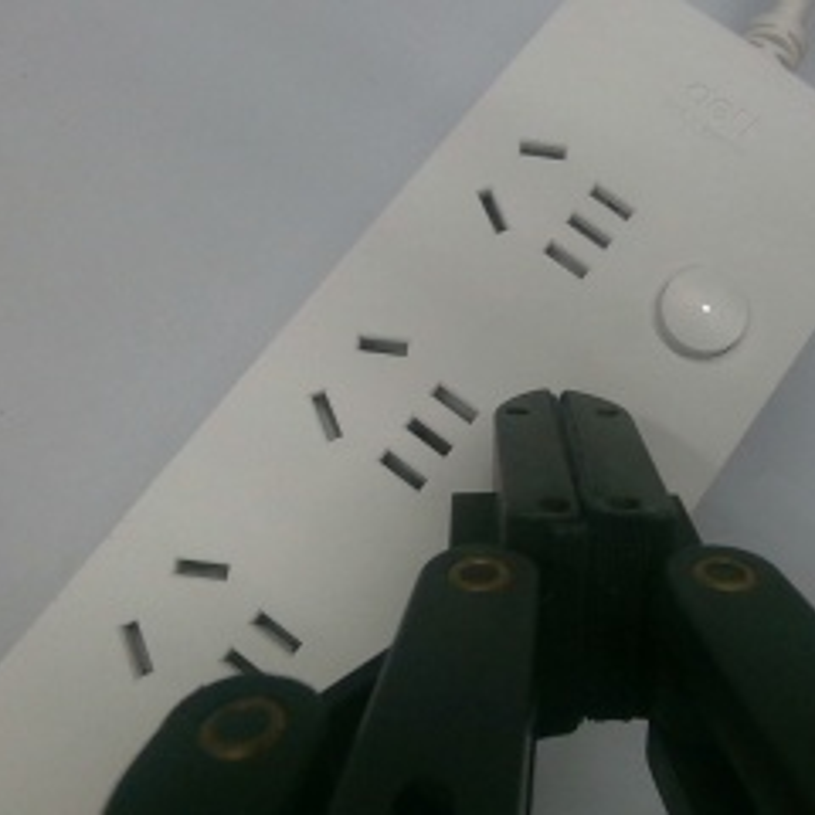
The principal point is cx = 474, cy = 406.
Prompt: x, y, z in m of the round white button relative to the camera (x right, y up, z backward)?
Response: (0.036, 0.015, -0.116)

Prompt: What would the coordinates of the strip be in the camera's reference frame (x right, y up, z backward), in m?
Response: (-0.030, -0.014, -0.108)

